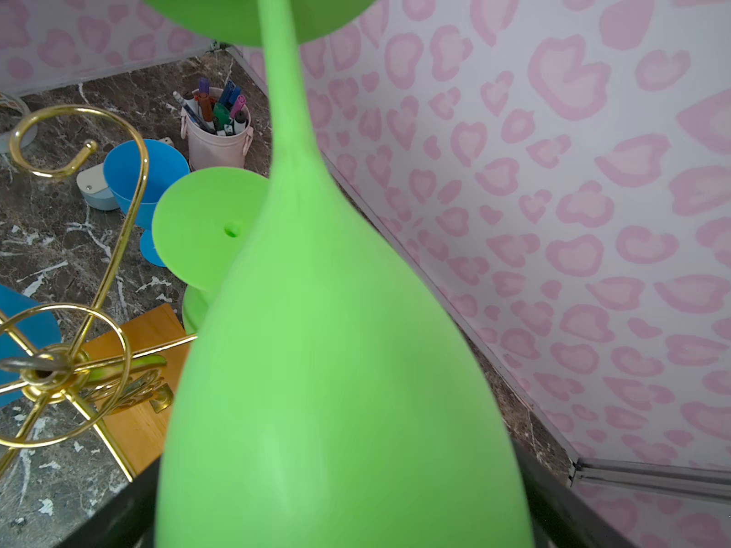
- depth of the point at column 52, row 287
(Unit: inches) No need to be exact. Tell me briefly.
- Approximately 15 in.
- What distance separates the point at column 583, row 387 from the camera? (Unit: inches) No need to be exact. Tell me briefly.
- 24 in.
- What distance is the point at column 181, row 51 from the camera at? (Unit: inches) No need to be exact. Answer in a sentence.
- The camera is 25 in from the point at column 181, row 51.
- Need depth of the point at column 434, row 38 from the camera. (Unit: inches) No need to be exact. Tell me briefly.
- About 18 in.
